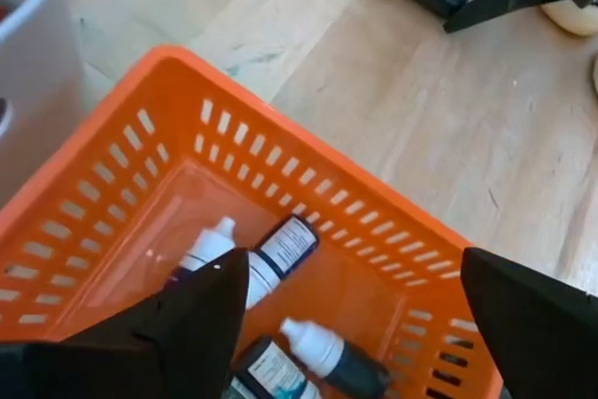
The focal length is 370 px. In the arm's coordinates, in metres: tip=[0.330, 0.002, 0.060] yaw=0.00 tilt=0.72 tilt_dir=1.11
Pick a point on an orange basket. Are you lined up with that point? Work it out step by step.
Orange basket: at (328, 216)
Where the gripper would land if lowered vertically: (291, 275)
Error right in the image ~ 0.008 m
Error up in the image ~ 0.022 m
Image right, in the arm's axes = (cos(yaw), sin(yaw)) = (cos(0.00), sin(0.00)) = (1.000, 0.000)
Image up, in the arm's axes = (-sin(yaw), cos(yaw)) = (0.000, 1.000)
Move = error right * image right + error up * image up = 0.008 * (1.000, 0.000) + 0.022 * (0.000, 1.000) = (0.008, 0.022) m
New position = tip + move = (0.330, 0.002) + (0.008, 0.022) = (0.338, 0.024) m
Length of the move = sqrt(0.008**2 + 0.022**2) = 0.023 m
Lined up (within 0.02 m)? 0.023 >= 0.02, so no
